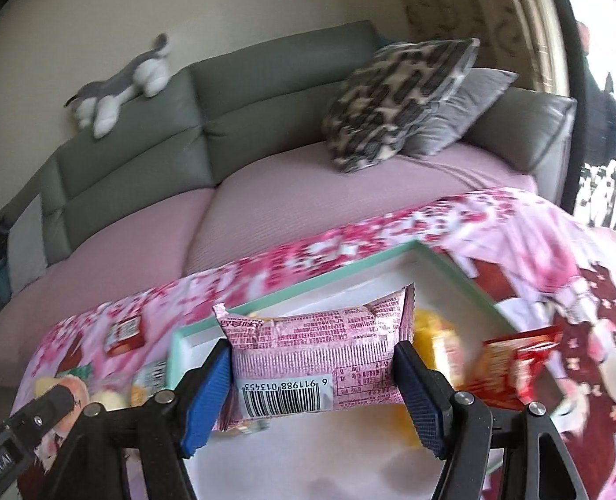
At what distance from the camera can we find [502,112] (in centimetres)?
47.5

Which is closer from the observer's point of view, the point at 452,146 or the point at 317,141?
the point at 452,146

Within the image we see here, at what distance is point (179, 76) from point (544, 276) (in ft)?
4.119

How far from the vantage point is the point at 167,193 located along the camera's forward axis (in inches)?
35.06

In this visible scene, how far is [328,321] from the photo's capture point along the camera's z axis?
109mm

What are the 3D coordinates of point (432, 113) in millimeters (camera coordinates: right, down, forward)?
(257, -292, 474)

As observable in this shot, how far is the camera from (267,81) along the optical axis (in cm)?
86.8

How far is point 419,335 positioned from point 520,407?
0.298 feet

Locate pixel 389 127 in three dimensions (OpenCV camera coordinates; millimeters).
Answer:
(164, -252, 497)

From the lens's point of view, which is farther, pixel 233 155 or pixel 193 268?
pixel 233 155

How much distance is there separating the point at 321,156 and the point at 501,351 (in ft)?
2.008

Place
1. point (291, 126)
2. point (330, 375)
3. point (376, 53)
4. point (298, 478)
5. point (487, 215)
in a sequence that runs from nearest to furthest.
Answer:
point (330, 375), point (298, 478), point (487, 215), point (376, 53), point (291, 126)

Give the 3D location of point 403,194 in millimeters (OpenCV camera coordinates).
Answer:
(166, -99, 444)

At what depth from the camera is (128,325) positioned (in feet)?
1.002

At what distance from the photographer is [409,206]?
421mm

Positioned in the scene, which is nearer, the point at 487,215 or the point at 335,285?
the point at 335,285

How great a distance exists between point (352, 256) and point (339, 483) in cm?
25.8

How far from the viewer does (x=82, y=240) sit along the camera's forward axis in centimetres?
89.2

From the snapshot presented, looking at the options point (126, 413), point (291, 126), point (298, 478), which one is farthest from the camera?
point (291, 126)

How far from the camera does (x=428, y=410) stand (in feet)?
0.217

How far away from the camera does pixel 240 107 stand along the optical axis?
890mm

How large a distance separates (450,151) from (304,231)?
0.399m

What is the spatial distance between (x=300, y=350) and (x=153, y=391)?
0.213 metres
